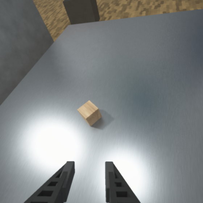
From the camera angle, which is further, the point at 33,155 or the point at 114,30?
the point at 114,30

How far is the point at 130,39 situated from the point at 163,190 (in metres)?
0.502

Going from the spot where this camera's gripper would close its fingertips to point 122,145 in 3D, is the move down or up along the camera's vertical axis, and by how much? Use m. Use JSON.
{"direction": "down", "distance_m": 0.036}

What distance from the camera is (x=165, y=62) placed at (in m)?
0.410

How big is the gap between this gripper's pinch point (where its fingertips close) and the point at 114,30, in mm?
630

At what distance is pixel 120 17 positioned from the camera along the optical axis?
2169 mm

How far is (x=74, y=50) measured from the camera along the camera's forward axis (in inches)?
22.80

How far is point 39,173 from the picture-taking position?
0.287m

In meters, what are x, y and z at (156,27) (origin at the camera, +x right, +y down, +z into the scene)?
(0.226, -0.303, 0.546)

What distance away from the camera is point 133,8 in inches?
89.50

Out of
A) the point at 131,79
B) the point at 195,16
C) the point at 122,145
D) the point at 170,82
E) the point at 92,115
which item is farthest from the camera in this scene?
the point at 195,16

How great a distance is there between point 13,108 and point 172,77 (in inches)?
19.45

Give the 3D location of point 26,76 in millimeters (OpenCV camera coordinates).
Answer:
(-298, -99, 534)

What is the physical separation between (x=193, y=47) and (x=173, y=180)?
15.64 inches

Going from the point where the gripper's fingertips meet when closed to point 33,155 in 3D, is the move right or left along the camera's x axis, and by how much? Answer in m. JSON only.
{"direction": "left", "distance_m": 0.152}

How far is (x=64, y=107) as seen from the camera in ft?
1.271

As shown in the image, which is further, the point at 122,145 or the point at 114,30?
the point at 114,30

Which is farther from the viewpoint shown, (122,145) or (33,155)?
(33,155)

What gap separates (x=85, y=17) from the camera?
2.138 meters

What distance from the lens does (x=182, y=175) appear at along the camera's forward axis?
9.09 inches

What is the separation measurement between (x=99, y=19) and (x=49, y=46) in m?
1.787

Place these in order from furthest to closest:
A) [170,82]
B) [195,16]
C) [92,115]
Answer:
[195,16], [170,82], [92,115]

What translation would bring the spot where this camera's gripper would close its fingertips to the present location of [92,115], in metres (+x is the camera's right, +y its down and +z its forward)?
(-0.011, -0.026, 0.193)

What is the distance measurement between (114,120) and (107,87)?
0.377 feet

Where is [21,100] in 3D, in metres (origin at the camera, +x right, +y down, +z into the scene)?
(-0.270, -0.004, 0.451)

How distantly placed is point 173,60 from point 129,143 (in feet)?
0.973

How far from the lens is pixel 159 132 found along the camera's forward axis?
28.4cm
